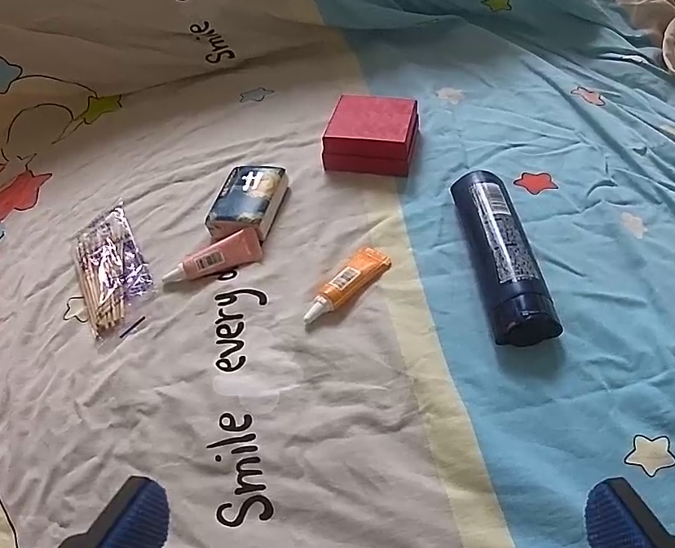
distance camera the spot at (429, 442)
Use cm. 26.2 centimetres.
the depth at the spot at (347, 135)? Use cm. 38.8 centimetres.
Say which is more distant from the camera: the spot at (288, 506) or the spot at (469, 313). The spot at (469, 313).
